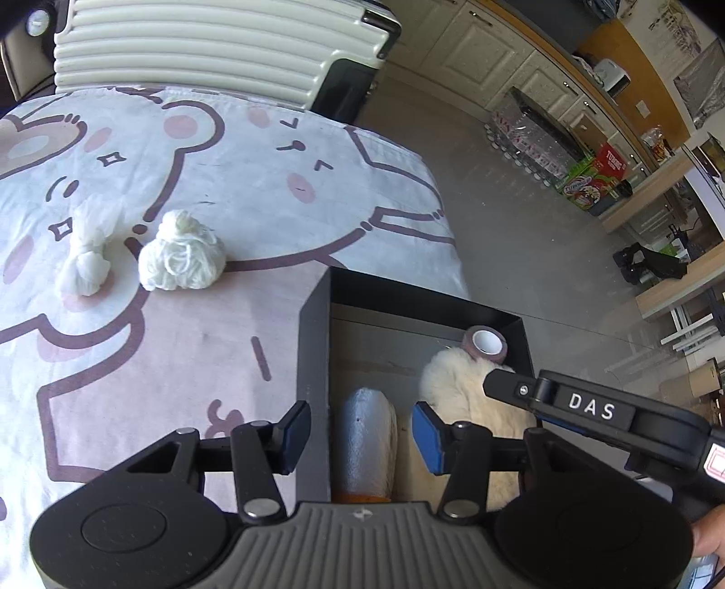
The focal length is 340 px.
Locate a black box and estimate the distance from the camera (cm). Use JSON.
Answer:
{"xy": [312, 345], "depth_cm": 22.5}

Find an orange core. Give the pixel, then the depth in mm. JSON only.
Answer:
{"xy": [368, 446], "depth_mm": 219}

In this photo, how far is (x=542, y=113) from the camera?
1001 millimetres

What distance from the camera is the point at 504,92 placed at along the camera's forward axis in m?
1.060

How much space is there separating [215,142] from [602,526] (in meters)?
0.429

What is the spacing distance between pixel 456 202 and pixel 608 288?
33.76 inches

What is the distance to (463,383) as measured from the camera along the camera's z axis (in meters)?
0.263

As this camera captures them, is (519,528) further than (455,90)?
No

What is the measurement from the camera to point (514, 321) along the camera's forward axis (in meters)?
0.306

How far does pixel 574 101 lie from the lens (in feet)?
3.394

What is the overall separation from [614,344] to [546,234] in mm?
460

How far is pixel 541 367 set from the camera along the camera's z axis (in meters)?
0.680

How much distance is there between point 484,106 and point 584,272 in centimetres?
80.8

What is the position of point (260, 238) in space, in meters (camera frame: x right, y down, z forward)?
(-0.092, -0.085, 0.292)

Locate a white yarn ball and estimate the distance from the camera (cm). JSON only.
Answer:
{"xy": [181, 258], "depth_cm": 21.1}

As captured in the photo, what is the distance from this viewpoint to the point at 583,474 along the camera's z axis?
63 millimetres

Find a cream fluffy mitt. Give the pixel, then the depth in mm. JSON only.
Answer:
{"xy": [457, 390], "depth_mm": 259}

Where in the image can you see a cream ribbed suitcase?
(213,40)

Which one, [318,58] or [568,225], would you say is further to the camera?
[568,225]

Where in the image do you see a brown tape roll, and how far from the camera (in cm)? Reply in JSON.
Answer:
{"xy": [485, 343], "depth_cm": 29.8}

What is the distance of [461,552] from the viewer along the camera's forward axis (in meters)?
0.048

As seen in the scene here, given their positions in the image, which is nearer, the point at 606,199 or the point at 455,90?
the point at 455,90

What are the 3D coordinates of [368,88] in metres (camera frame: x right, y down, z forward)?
(0.011, -0.348, 0.395)
